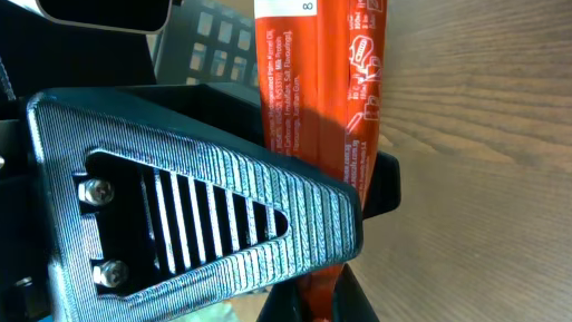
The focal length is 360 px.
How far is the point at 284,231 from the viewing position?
0.075m

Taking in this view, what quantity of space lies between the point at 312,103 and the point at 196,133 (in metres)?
0.026

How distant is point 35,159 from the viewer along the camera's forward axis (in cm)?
8.5

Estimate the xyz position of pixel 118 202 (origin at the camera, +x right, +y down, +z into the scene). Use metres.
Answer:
(-0.039, 0.010, 0.088)

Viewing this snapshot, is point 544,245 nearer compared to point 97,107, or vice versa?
point 97,107

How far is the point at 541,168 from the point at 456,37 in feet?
0.563

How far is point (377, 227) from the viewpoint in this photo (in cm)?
43.1

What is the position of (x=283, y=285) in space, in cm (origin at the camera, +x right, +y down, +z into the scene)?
(0.0, 2.7, 7.8)

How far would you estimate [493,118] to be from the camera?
30.6 cm

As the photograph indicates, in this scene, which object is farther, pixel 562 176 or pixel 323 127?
pixel 562 176

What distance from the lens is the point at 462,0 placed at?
0.366 m

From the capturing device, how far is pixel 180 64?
383mm

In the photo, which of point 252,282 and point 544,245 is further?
point 544,245

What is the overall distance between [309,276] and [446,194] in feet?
0.988

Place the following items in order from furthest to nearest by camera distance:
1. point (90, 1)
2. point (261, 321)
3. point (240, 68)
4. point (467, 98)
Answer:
point (240, 68)
point (467, 98)
point (90, 1)
point (261, 321)

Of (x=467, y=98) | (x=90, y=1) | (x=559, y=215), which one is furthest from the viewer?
(x=467, y=98)

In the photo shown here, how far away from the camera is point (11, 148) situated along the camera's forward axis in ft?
0.309

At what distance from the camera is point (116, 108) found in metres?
0.083

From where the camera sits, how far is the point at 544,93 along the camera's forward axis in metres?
0.268

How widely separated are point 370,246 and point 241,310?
529mm

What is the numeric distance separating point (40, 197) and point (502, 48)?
0.353 meters

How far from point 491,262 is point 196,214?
0.286m

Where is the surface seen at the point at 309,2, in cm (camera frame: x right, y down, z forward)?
(0.5, -3.3, 7.6)
